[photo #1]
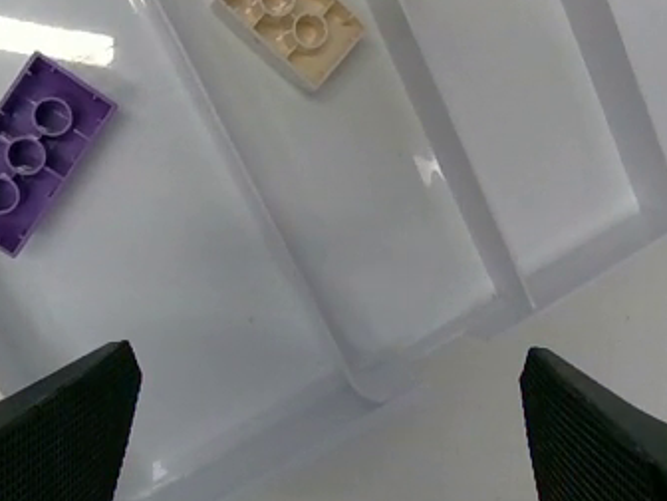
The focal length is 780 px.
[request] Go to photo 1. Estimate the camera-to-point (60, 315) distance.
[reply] about 29.7cm
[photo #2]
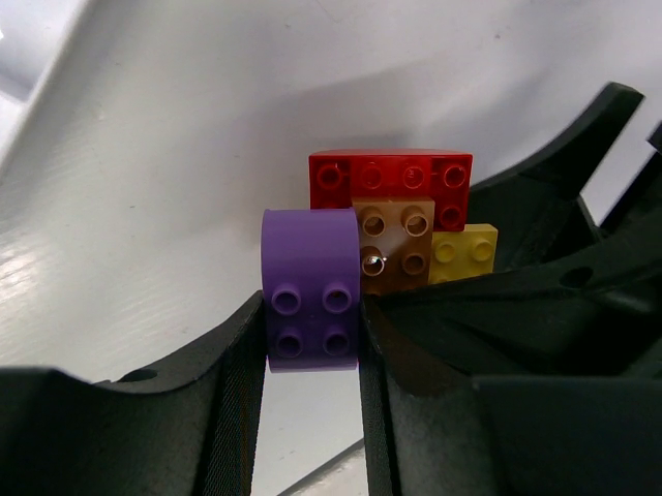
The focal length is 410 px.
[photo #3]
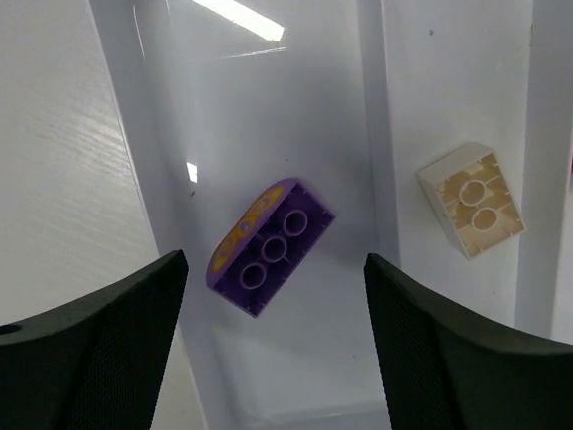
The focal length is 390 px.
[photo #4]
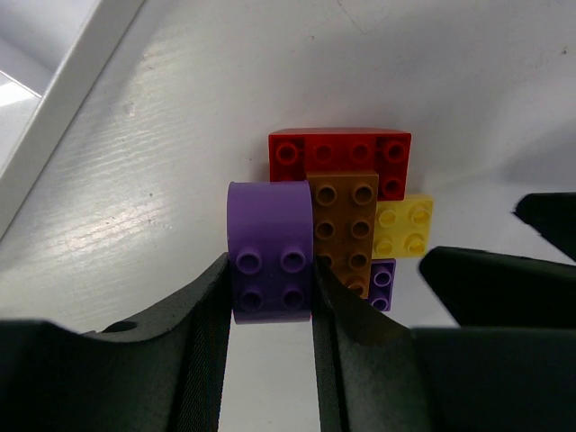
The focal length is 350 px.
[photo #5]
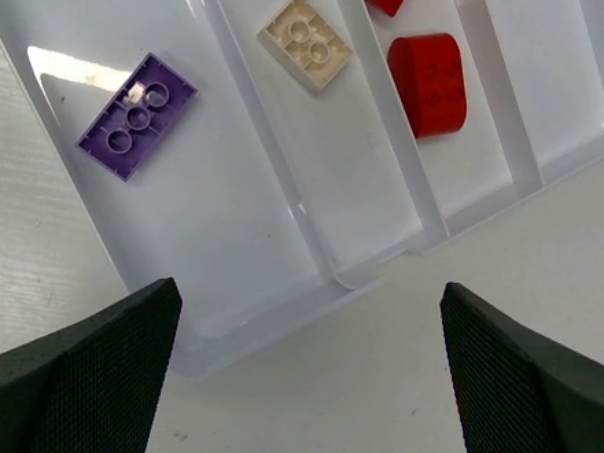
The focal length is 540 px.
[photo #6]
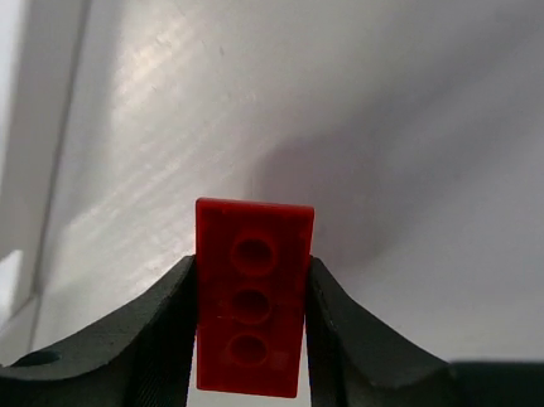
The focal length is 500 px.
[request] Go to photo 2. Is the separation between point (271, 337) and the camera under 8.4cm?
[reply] no
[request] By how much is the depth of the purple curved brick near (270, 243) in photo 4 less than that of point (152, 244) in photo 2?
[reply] 5.8cm
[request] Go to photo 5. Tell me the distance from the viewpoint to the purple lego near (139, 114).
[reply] about 29.3cm
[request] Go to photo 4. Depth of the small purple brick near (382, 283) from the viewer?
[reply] about 17.1cm
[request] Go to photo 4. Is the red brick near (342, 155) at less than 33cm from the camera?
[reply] yes
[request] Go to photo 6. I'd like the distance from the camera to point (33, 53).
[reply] about 14.1cm
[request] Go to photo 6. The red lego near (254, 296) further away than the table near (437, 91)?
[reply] no
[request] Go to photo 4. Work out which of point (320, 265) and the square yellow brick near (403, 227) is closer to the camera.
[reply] point (320, 265)
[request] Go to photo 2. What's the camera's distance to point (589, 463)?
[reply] about 3.0cm
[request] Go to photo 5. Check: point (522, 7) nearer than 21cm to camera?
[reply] no
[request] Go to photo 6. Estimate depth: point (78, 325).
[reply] about 19.8cm
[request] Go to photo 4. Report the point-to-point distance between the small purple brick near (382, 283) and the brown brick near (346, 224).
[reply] about 4.2cm
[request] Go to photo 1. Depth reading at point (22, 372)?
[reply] about 29.1cm
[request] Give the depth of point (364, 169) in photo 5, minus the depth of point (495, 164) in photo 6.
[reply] 18.2cm
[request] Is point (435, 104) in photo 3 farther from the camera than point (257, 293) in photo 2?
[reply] yes
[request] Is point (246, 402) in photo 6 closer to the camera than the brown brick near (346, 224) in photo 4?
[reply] no
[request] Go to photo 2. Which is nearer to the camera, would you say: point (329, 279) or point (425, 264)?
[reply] point (329, 279)
